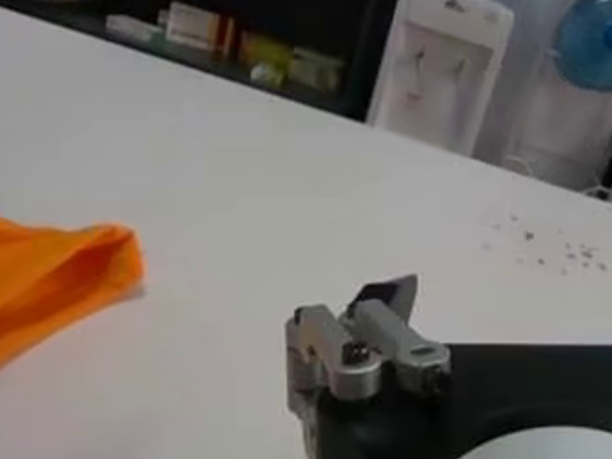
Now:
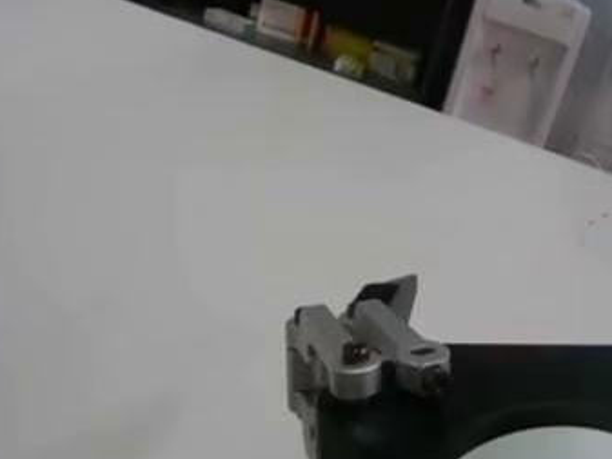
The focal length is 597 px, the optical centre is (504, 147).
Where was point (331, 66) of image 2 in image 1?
[248, 75]
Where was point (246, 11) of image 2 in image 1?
[153, 19]
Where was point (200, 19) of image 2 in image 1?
[102, 27]
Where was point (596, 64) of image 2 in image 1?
[523, 68]
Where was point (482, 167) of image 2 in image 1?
[386, 174]
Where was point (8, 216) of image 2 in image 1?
out of view
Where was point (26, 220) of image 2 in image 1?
out of view
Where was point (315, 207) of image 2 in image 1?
[187, 223]
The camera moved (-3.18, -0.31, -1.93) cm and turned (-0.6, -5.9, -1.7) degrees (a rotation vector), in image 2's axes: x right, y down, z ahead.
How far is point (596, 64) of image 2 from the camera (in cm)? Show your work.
In image 1: (523, 68)
Lens distortion: small
With the camera's turn undone = (523, 68) rotated by (0.6, 5.9, 1.7) degrees = (587, 62)
Parallax in x = 587 - 596 = -9 px, too small to triangulate
Depth: about 193.9 cm
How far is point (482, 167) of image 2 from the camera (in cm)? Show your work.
In image 1: (386, 174)
Lens distortion: small
With the camera's turn undone = (386, 174) rotated by (0.6, 5.9, 1.7) degrees = (448, 165)
Parallax in x = 448 - 482 = -34 px
Pixels from centre = 448 - 504 = -56 px
Depth = (focal length * move right - pixels from centre * move ahead) / parallax = (597 * (-3.18) - (-56) * (-1.93)) / (-34) = (-1898.46 - 108.08) / (-34) = -2006.54 / (-34) = 59.0 cm
